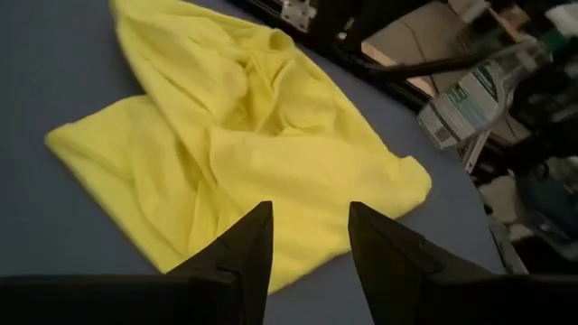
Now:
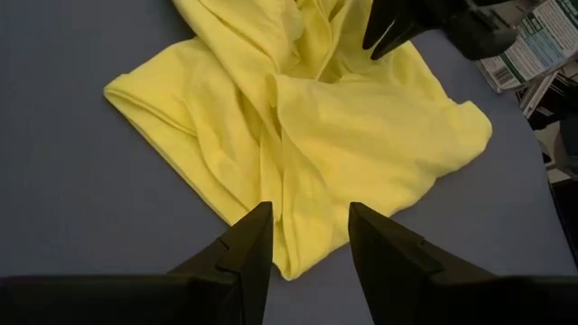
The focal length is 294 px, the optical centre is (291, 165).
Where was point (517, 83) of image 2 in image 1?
[455, 141]
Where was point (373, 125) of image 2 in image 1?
[306, 174]
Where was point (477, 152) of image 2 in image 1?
[417, 202]
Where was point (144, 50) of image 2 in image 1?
[94, 103]
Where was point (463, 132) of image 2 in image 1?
[403, 183]
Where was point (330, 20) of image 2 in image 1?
[273, 82]
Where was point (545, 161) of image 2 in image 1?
[488, 212]
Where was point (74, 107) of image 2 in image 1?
[11, 152]
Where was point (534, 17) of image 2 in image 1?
[459, 87]
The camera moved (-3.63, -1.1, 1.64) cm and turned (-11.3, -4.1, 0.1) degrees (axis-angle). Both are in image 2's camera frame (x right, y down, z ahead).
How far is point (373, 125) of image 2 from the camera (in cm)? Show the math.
In image 1: (306, 174)
Lens distortion: small
Corrected for the turn = (306, 174) rotated by (11.3, 4.1, -0.1) degrees = (328, 115)
Parallax in x = 328 − 373 = -45 px
Pixels from centre = 328 − 291 = 37 px
Depth = (focal length × move right − pixels from centre × move ahead) ÷ parallax = (294 × (-3.63) − 37 × 1.64) ÷ (-45) = (-1067.22 − 60.68) ÷ (-45) = -1127.9 ÷ (-45) = 25.1 cm
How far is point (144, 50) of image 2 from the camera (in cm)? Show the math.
In image 1: (94, 103)
Lens distortion: small
Corrected for the turn = (94, 103) rotated by (11.3, 4.1, -0.1) degrees = (112, 44)
Parallax in x = 112 − 144 = -32 px
Pixels from centre = 112 − 291 = -179 px
Depth = (focal length × move right − pixels from centre × move ahead) ÷ parallax = (294 × (-3.63) − (-179) × 1.64) ÷ (-32) = (-1067.22 − (-293.56)) ÷ (-32) = -773.66 ÷ (-32) = 24.2 cm
